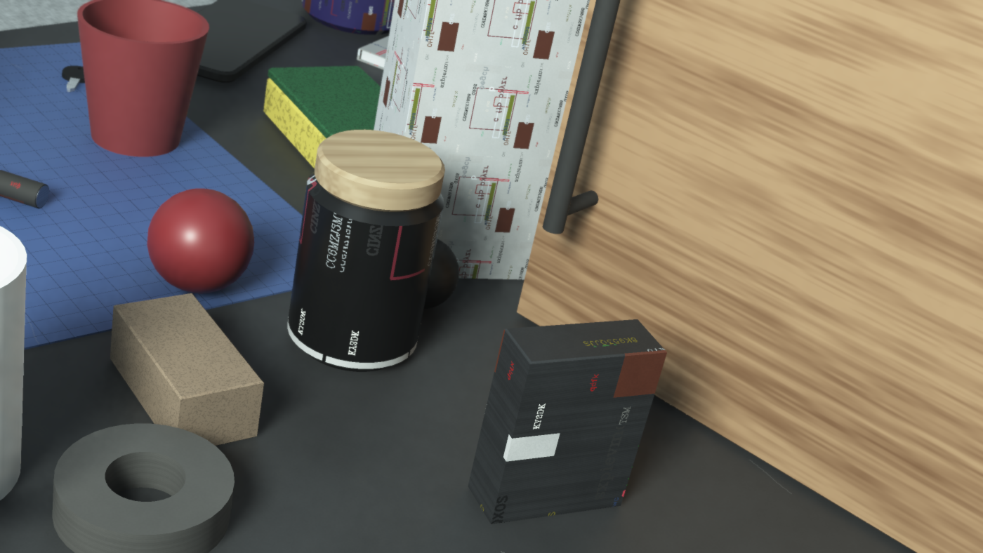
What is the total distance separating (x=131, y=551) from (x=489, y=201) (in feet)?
1.015

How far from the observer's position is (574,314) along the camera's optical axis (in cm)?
72.7

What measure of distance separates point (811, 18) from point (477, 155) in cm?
21.3

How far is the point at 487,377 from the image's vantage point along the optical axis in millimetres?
697

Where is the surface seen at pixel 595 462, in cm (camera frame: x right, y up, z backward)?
(4.6, -8.2, -60.1)

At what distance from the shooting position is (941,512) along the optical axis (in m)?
0.618

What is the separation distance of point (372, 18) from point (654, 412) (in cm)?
51.1

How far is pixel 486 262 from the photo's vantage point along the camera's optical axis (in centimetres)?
77.9

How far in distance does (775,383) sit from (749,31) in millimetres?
170

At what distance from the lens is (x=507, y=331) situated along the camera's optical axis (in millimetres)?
572

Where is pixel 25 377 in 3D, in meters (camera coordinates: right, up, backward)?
(-0.214, -0.046, -0.623)

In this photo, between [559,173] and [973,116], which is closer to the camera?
[973,116]

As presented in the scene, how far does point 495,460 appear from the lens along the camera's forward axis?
0.587 metres

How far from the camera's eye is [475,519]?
1.957 ft

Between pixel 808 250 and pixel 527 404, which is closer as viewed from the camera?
pixel 527 404

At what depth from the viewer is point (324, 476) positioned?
60.3cm

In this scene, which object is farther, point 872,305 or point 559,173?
point 559,173
